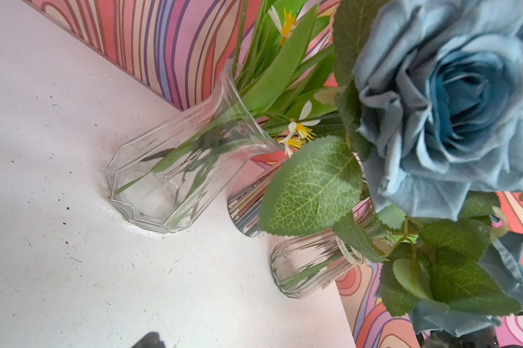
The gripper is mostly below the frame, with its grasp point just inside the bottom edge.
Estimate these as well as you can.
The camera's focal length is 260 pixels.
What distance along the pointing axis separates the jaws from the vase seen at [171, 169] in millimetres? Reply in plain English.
About 186 mm along the axis.

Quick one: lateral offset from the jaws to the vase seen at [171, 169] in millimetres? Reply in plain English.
Roughly 118 mm to the left for the vase seen at [171, 169].

